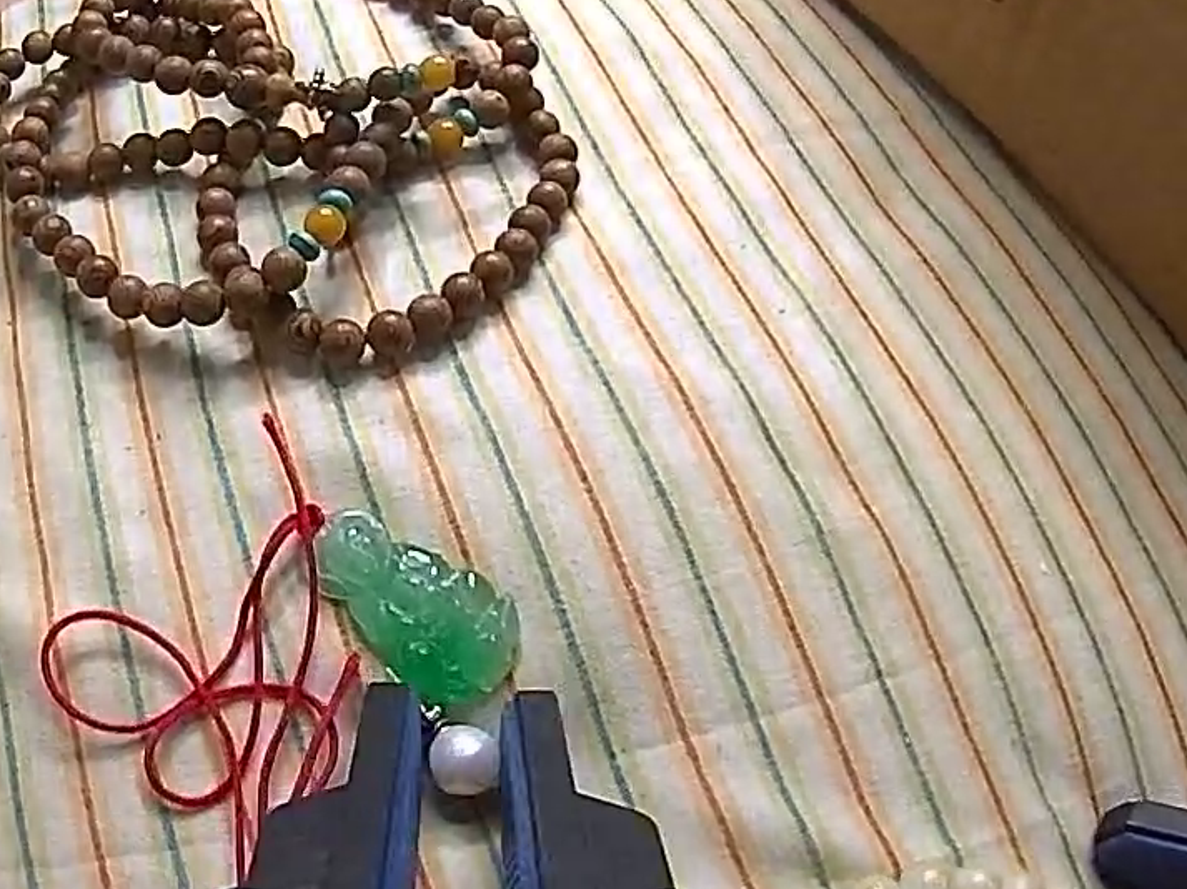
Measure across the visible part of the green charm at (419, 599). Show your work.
Real size: about 1.5 cm
Endpoints: (370, 654), (450, 565)
Apparent size = sqrt((450 - 370)^2 + (654 - 565)^2) = 120 px
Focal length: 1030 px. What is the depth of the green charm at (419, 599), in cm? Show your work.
Distance from the camera = focal length * real size / apparent size = 1030 * 1.5 / 120 = 12.9 cm
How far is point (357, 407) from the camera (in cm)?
14.6
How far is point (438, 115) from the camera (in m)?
0.171
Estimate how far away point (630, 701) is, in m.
0.125
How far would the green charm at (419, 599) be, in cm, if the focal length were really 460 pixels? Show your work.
Distance from the camera = focal length * real size / apparent size = 460 * 1.5 / 120 = 5.8 cm
